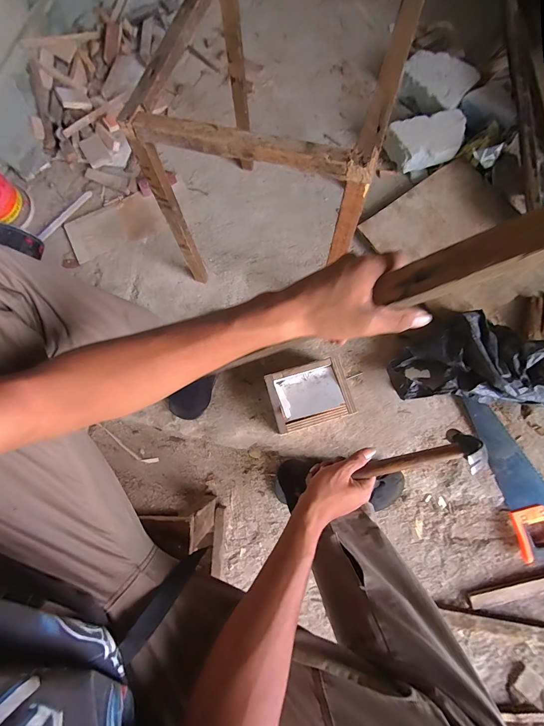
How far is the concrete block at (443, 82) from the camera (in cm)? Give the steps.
Endpoints: (400, 81), (478, 81)
True size ≈ 22.5 cm
Size in pixels = 478 − 400 = 78 px
Focal length ≈ 310 px
Depth = focal length × true size ÷ size in pixels = 310 × 22.5 ÷ 78 = 89.4 cm
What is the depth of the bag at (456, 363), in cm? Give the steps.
Endpoints: (388, 366), (543, 373)
True size ≈ 33.2 cm
Size in pixels = √((543 − 388)² + (373 − 366)²) = 155 px
Depth = focal length × true size ÷ size in pixels = 310 × 33.2 ÷ 155 = 66.4 cm
